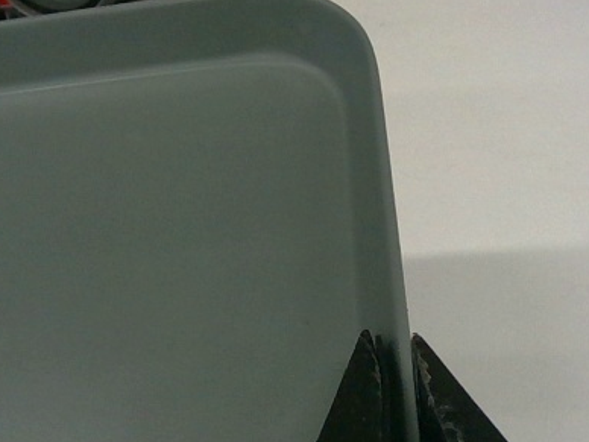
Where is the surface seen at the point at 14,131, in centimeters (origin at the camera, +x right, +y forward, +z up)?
(-7.4, 16.4, 2.4)

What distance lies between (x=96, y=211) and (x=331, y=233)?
5.6 centimetres

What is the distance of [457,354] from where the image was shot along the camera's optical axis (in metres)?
0.234

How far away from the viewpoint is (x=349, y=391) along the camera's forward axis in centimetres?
8.2

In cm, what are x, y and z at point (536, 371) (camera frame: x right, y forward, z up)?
(9.2, 22.5, -5.7)

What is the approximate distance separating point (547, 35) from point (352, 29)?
1.125 feet

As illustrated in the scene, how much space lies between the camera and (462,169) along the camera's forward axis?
0.321 metres

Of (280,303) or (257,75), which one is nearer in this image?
(280,303)

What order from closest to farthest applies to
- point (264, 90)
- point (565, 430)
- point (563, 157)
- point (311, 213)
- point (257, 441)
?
point (257, 441)
point (311, 213)
point (264, 90)
point (565, 430)
point (563, 157)

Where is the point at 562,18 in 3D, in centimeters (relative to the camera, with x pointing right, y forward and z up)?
(19.7, 43.1, 14.9)

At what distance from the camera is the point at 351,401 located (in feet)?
0.264

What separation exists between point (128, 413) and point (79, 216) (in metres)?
0.052

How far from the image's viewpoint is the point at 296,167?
14.1cm

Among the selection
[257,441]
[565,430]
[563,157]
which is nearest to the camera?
[257,441]

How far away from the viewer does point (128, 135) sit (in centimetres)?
15.6

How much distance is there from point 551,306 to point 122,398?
19.1cm

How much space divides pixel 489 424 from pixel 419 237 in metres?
0.212

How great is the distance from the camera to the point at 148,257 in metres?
0.132

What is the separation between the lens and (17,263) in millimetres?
137

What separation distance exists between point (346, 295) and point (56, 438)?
59mm

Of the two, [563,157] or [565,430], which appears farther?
[563,157]

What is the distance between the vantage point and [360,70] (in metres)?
0.127

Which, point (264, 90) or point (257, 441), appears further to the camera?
point (264, 90)
